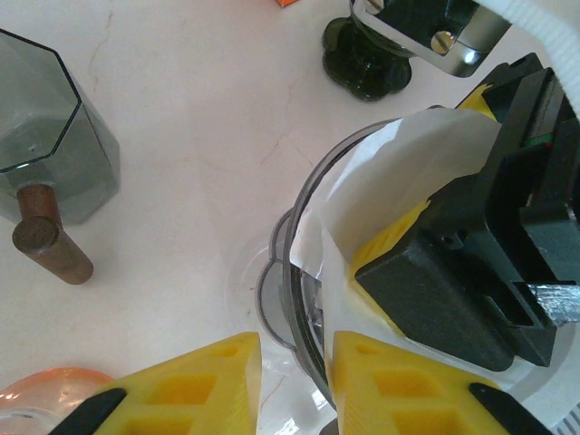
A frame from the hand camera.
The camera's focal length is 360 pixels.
Input: What is the depth value of the point at (237, 338)? (Unit: inches)
Output: around 3.4 inches
Input: Can you tell how far the point at (414, 340) is from the camera? (Unit: inches)
Output: around 5.3 inches
Input: What's the as-the-crow-flies distance from the point at (324, 129) to the point at (414, 340)? (Unit: inches)
Output: around 9.1 inches
Input: I need to know: is the point at (339, 286) nearer the camera than the point at (483, 39) is?
Output: no
